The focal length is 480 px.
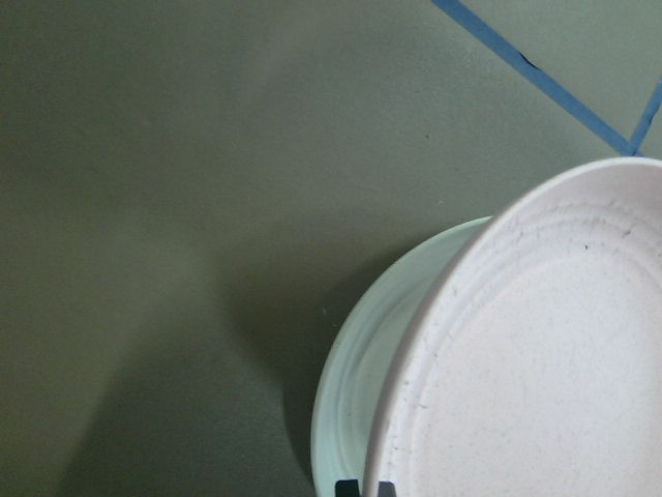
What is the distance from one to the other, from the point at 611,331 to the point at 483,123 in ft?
0.426

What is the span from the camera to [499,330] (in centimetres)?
19.9

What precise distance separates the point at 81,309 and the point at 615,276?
0.815ft

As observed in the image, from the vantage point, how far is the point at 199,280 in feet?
0.782

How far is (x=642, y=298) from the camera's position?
228 millimetres

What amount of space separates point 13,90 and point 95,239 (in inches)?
2.79

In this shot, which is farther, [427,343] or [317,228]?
[317,228]

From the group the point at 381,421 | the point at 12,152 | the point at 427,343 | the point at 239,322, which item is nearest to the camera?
the point at 381,421

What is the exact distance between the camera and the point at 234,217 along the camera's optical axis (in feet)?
0.787

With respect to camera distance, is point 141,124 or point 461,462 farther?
point 141,124

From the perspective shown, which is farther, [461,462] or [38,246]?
[38,246]

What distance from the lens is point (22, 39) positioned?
0.666 feet

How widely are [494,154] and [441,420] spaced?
162 mm

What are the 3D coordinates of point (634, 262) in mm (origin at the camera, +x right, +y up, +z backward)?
(141, -5, -224)

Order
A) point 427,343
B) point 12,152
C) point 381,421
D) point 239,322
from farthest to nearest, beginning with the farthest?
point 239,322
point 12,152
point 427,343
point 381,421

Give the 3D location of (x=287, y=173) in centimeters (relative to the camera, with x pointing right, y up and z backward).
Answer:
(-2.3, 4.0, -24.5)

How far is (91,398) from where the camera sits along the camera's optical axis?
0.230 metres

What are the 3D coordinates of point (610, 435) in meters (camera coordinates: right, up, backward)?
(0.128, -0.085, -0.220)

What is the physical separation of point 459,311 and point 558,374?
59 millimetres

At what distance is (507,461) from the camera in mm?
198

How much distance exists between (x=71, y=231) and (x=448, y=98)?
0.204m

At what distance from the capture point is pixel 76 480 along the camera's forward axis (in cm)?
23.3

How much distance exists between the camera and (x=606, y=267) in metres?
0.220
